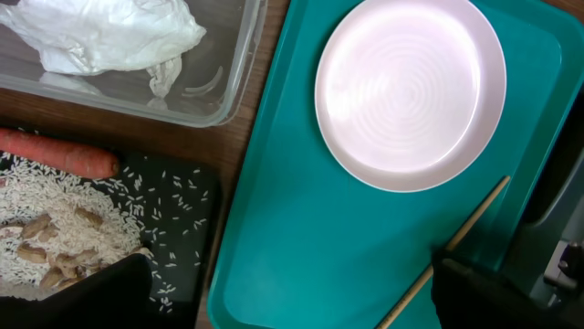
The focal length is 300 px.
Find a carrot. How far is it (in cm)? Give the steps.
Pixel: (82, 160)
Opposite edges: (55, 167), (61, 140)
Apparent size = sqrt((61 - 55)^2 + (167 - 140)^2) = 28 px
Actual size ≈ 2.3 cm
Depth = focal length * actual size / apparent size = 300 * 2.3 / 28 = 24.6 cm
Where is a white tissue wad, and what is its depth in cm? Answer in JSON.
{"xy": [92, 37], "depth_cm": 21.8}
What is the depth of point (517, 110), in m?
0.309
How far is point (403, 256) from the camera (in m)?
0.329
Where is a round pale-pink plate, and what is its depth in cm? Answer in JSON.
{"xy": [411, 90], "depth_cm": 28.9}
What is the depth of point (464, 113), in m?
0.300
